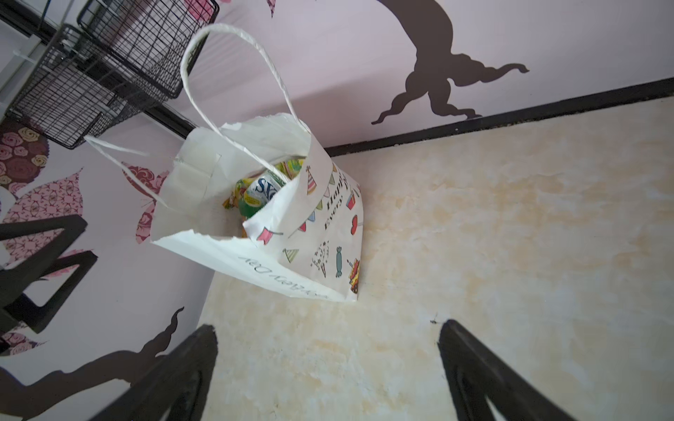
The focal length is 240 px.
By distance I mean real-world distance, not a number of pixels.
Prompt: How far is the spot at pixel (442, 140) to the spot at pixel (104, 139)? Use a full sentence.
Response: The straight-line distance between the spot at pixel (442, 140) and the spot at pixel (104, 139) is 691 millimeters.

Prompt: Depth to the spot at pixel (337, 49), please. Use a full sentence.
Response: The distance from the camera to the spot at pixel (337, 49) is 386 millimeters.

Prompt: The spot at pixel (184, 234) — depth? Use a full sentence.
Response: From the lens, the spot at pixel (184, 234) is about 237 millimeters away.

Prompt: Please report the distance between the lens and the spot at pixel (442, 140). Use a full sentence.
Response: The distance from the camera to the spot at pixel (442, 140) is 430 millimeters.

